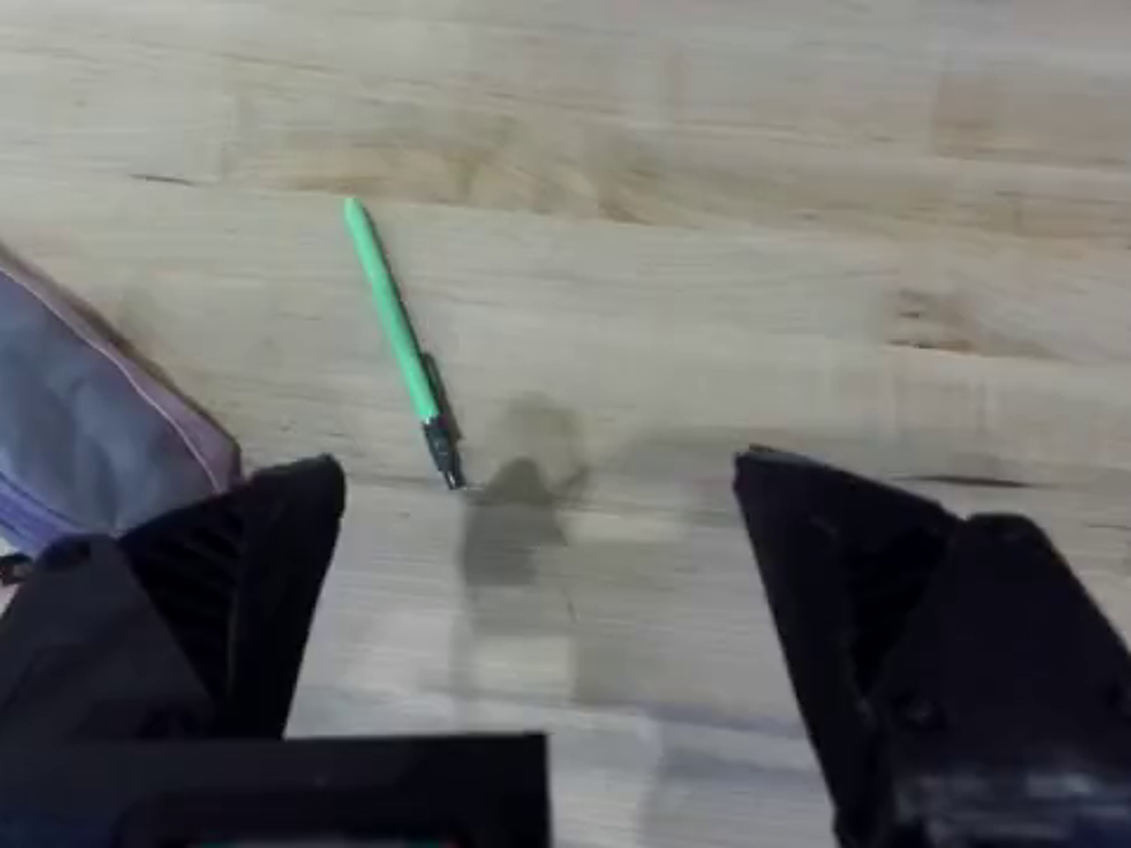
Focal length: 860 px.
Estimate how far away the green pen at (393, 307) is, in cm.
40.8
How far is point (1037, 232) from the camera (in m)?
0.393
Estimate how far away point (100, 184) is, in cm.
42.3
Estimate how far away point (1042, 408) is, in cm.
38.7
